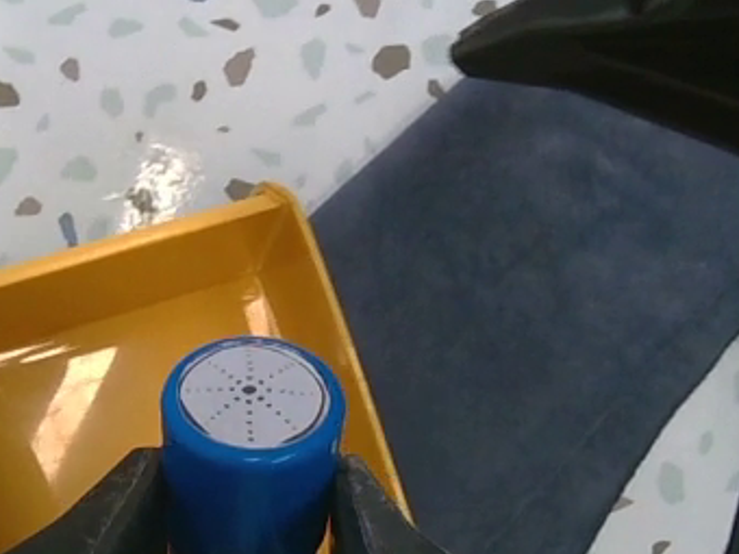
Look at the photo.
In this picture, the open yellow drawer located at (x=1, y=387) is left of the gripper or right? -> left
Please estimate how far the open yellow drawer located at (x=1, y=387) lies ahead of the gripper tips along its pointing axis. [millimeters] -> 76 millimeters
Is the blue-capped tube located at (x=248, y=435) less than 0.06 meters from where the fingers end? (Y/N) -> Y
